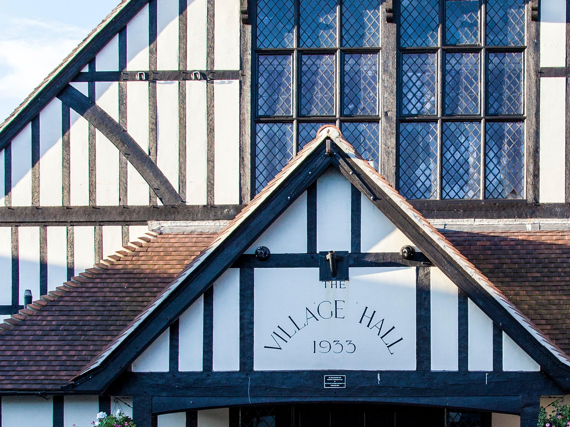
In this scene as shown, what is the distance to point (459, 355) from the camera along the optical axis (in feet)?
37.8

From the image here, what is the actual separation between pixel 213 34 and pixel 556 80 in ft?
17.3

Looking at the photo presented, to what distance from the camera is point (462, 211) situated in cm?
1553

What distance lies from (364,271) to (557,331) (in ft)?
10.9

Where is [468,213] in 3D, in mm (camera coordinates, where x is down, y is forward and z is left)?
(-10, 15521, -2774)

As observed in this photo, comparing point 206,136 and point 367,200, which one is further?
point 206,136

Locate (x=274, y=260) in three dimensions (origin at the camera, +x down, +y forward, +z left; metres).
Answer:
(0.54, 11.92, 0.12)

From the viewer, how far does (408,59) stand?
15.9 meters

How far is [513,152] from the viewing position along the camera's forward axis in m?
15.6

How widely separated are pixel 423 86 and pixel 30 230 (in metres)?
6.43

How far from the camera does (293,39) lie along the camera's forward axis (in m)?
16.0

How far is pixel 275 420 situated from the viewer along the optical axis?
13.5m

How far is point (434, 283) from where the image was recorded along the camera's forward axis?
38.1 feet

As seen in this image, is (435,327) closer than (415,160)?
Yes

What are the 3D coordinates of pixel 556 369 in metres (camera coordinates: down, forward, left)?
(1.69, 11.21, -2.96)

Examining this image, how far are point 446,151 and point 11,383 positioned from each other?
7.13m

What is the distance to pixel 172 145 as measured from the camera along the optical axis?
15870 millimetres

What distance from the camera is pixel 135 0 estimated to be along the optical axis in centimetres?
1596

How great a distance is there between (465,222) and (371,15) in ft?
11.5

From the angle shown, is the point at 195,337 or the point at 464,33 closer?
the point at 195,337

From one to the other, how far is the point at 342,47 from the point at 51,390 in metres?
6.70
